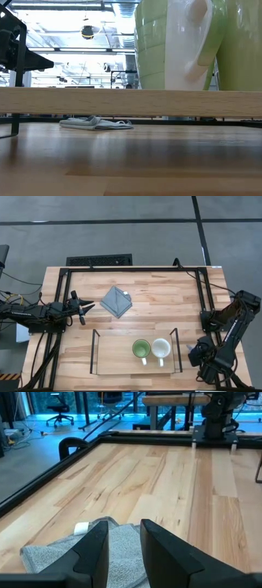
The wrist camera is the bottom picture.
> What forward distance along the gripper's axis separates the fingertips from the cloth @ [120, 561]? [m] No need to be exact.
0.13 metres
